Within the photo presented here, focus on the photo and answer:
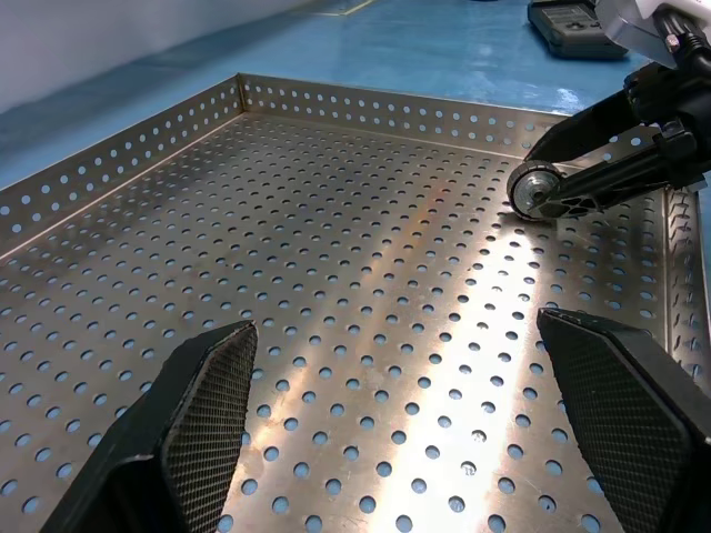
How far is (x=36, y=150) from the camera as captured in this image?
0.436 m

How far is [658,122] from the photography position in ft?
0.772

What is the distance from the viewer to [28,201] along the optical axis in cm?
29.2

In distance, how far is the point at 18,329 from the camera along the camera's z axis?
0.240 metres

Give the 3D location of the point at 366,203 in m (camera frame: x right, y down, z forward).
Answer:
(0.007, -0.049, 0.322)

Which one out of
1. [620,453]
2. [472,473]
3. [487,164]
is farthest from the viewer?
[487,164]

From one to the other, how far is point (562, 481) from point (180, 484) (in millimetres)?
160

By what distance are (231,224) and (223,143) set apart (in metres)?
0.131

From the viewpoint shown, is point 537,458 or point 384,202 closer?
point 537,458

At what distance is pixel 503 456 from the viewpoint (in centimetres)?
18.0

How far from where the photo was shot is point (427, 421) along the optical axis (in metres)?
0.193

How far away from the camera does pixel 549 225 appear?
0.293 metres

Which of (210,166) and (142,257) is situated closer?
(142,257)

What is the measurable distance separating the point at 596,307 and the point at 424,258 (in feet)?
0.325

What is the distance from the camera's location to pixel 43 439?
7.58 inches

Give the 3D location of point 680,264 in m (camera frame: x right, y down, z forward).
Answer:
(0.182, -0.003, 0.244)

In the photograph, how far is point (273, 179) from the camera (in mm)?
353

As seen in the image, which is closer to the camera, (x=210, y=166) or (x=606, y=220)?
(x=606, y=220)

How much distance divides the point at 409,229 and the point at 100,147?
0.786 ft

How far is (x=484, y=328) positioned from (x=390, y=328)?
5.0 cm

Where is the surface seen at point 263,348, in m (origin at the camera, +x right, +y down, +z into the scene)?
(-0.048, 0.040, 0.226)

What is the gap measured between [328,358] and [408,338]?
43 mm

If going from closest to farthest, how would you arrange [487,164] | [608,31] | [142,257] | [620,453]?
[620,453], [608,31], [142,257], [487,164]
